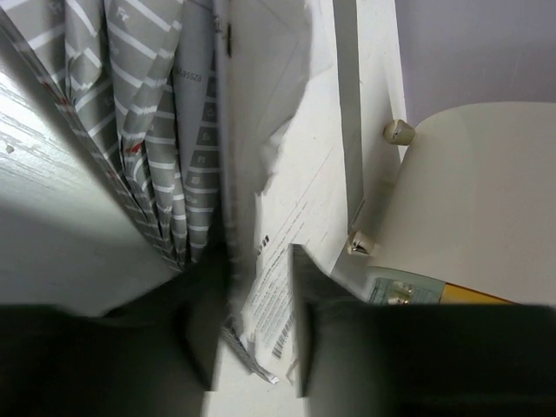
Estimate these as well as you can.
Question: Give me the range from the camera to point (455,201).
Answer: 28.3 centimetres

Question: What's the camera's distance to point (228,280)?
Answer: 13.3 centimetres

Question: What margin of depth does point (520,244) have over point (294,262)?
Answer: 12.8 centimetres

Question: Tell me: point (359,109) or point (176,84), which is nearer the camera?
Answer: point (176,84)

Question: Estimate how far point (455,201) lies from point (228,280) in the physical scene.
Answer: 22.9 centimetres

Question: Quick one: depth of point (75,295)?
Answer: 11.0 centimetres

Question: How far do you reckon point (294,262) is from point (359,109)?
Answer: 20.0 centimetres

Question: Give me the direct distance from point (176,84) to point (75,295).
Answer: 7.7 centimetres

